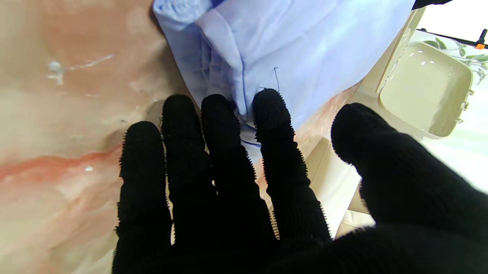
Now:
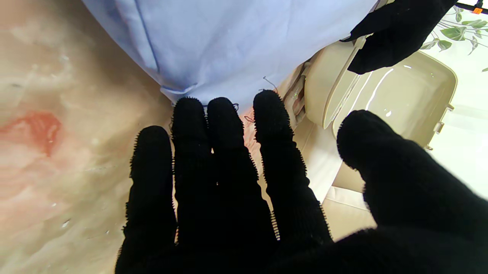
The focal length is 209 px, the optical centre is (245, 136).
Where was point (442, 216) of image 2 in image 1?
on the gripper
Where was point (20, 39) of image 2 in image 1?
[132, 91]
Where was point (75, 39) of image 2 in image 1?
[162, 89]
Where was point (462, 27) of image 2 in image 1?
[467, 61]
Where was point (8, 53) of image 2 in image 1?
[123, 101]
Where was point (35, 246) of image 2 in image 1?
[100, 253]
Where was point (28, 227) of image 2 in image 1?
[100, 235]
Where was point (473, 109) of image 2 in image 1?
[483, 140]
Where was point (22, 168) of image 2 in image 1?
[110, 185]
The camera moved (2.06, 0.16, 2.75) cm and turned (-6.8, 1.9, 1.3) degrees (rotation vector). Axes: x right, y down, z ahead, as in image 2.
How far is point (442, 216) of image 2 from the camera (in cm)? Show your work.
Match in image 1: it moves with the camera, so can't triangulate
Estimated depth ≈ 5.2 cm
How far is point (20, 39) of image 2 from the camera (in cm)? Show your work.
Match in image 1: (132, 91)
Lens distortion: too large to triangulate
Estimated depth ≈ 7.6 cm
